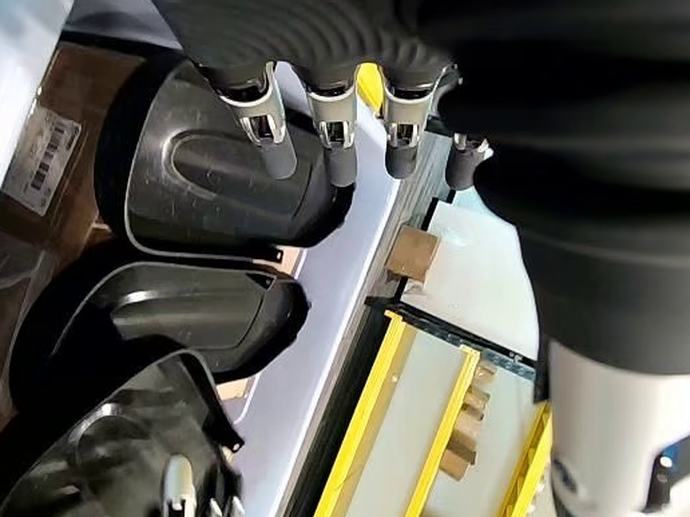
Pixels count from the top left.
**Question:** I'd like the distance from the camera to point (337, 84).
**Answer:** 0.128 metres.

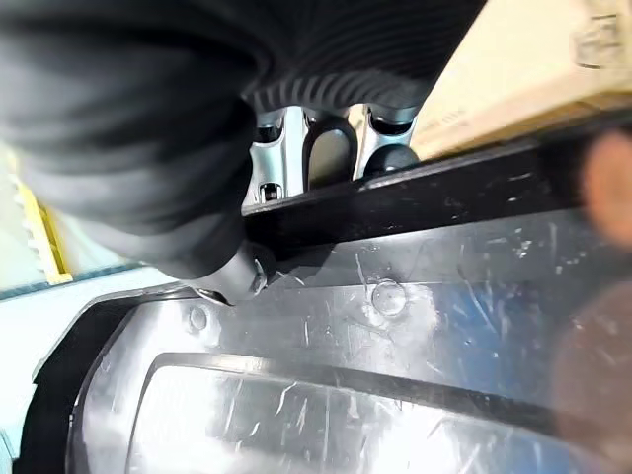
**Question:** I'd like the distance from the camera to point (581, 192).
**Answer:** 0.081 metres.

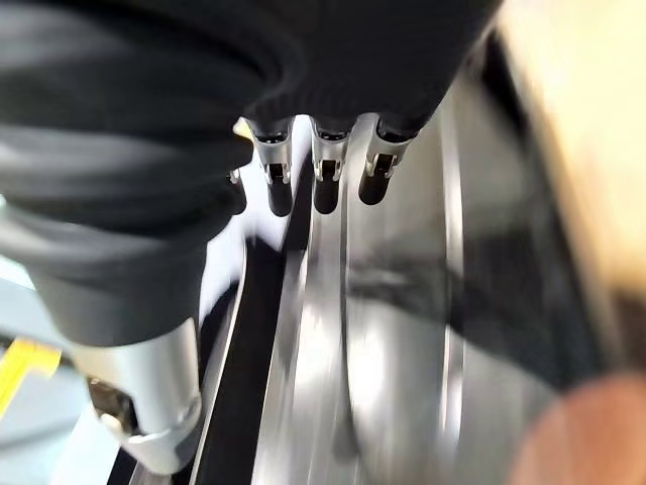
**Question:** I'd like the distance from the camera to point (436, 263).
**Answer:** 0.164 metres.

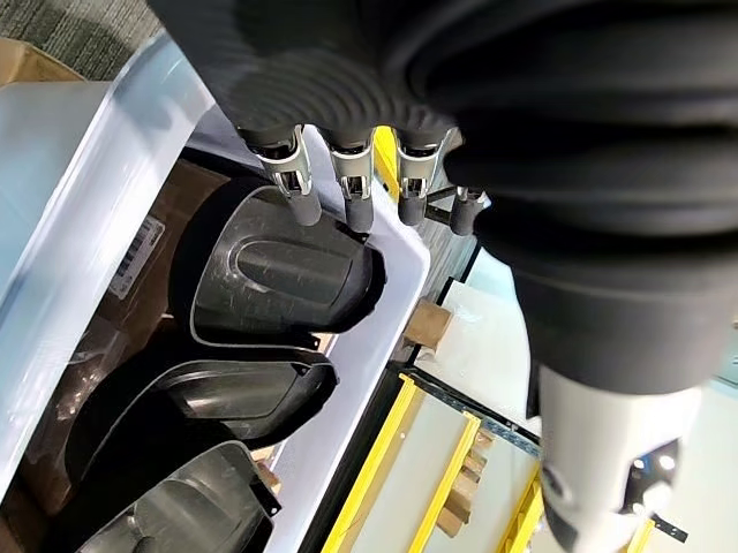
**Question:** I'd like the distance from the camera to point (378, 242).
**Answer:** 0.446 metres.

